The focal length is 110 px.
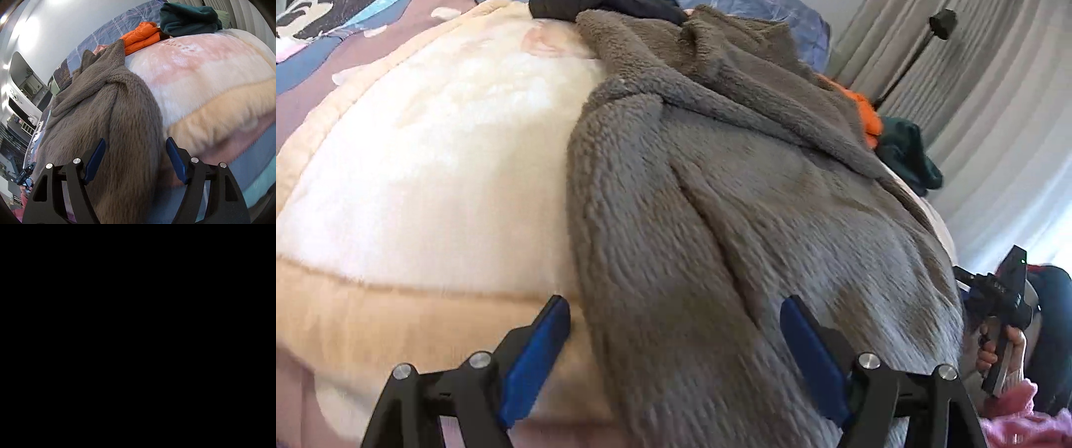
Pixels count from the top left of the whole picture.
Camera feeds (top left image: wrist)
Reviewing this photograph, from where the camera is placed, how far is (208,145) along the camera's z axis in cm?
8.5

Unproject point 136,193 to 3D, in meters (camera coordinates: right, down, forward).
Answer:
(0.000, 0.076, 0.079)

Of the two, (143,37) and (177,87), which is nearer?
(177,87)

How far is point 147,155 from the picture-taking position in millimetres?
99

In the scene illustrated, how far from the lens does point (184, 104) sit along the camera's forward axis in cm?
12.7

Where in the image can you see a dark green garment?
[188, 17]

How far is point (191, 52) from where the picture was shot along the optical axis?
0.189 metres

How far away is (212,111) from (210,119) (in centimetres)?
1.0

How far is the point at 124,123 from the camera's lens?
129mm

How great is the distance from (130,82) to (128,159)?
0.120 m

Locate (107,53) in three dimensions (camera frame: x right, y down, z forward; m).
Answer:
(-0.107, -0.219, 0.343)

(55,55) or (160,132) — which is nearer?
(160,132)

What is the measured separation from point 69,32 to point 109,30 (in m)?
0.671

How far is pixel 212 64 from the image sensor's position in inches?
5.36

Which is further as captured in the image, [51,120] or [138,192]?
[51,120]

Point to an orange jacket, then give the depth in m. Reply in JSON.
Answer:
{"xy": [143, 37], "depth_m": 0.345}

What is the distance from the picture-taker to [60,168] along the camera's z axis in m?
0.065

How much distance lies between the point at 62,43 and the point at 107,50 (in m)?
1.444

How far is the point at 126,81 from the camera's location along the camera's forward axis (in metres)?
0.181
